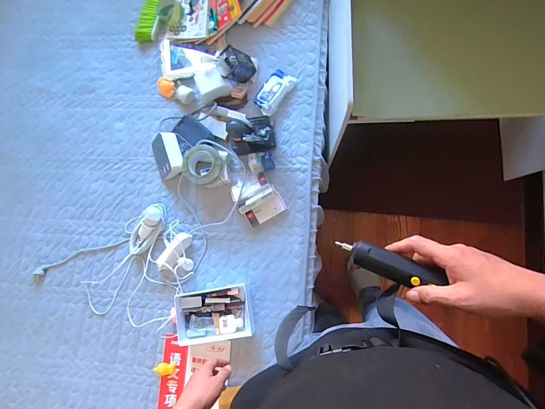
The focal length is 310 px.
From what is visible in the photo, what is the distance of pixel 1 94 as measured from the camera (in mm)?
1137

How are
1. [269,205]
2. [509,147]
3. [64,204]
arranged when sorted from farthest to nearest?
[509,147] → [64,204] → [269,205]

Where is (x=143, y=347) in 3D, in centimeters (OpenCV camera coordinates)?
(-39.9, 44.0, 95.1)

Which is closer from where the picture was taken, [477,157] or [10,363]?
[10,363]

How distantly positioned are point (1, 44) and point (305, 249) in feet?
4.679

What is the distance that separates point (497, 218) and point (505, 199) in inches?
3.48

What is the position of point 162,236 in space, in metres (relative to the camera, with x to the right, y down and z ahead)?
(-0.356, 0.104, 0.995)

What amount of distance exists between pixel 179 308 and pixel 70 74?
91.8 cm

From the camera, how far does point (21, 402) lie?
95.9 cm

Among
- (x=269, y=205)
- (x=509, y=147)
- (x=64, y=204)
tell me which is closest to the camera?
(x=269, y=205)

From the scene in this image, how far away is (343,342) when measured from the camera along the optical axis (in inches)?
14.86

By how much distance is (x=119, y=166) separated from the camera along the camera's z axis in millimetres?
1051

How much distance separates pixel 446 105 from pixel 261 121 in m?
0.946

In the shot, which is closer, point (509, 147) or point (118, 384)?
point (118, 384)

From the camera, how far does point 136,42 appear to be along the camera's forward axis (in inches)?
43.51

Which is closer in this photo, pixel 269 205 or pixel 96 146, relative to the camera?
pixel 269 205

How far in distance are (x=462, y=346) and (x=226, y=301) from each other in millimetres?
1039

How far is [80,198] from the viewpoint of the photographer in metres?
1.050

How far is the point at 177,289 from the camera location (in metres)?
0.959

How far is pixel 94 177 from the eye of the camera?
3.465 feet

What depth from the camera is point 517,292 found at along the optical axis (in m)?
0.309

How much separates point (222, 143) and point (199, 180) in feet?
0.458

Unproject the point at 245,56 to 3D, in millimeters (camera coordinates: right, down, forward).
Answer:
(-90, -484, 1007)
